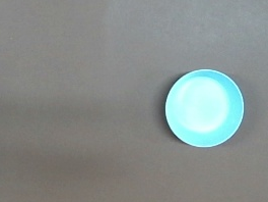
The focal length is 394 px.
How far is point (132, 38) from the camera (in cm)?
62.9
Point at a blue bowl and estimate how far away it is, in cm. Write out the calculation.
Pixel: (206, 108)
Edges: (164, 108), (244, 108)
Size in pixels = 244 - 164 = 80 px
Physical size ≈ 12.3 cm
Depth = focal length × physical size / size in pixels = 394 × 12.3 / 80 = 60.6 cm
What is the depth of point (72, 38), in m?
0.63
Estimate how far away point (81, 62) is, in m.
0.64
